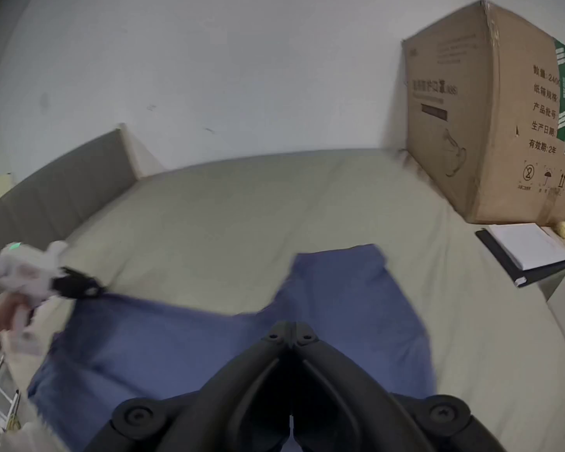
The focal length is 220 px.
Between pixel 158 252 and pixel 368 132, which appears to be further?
pixel 368 132

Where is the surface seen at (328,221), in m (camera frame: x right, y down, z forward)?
(0.098, -0.011, 0.466)

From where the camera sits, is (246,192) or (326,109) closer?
(246,192)

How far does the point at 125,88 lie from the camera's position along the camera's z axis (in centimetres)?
91.4

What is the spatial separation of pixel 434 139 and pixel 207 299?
2.435 feet

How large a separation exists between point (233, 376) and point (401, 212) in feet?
1.618

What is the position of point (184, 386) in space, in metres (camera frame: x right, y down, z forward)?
(-0.124, 0.197, 0.210)

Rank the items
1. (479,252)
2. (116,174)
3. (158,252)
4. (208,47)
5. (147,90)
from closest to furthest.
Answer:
(479,252), (158,252), (208,47), (147,90), (116,174)

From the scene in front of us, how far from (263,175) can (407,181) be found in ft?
1.565

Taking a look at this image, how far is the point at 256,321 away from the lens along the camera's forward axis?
0.285m

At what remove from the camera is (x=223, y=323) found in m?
0.289

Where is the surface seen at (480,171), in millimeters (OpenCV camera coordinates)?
(411, -118, 330)

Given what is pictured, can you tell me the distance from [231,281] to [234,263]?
0.048 m

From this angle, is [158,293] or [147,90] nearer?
[158,293]

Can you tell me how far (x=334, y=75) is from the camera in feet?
2.523

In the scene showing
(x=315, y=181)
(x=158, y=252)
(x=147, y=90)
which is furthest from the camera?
(x=147, y=90)

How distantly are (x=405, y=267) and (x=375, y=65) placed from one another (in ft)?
2.769

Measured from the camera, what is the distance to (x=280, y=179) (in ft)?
2.314

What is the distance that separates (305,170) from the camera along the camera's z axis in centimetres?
74.2

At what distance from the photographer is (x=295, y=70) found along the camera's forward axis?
0.788 meters

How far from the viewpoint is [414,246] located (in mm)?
359

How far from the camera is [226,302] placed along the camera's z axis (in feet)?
1.059

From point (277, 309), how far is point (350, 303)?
4.04 inches
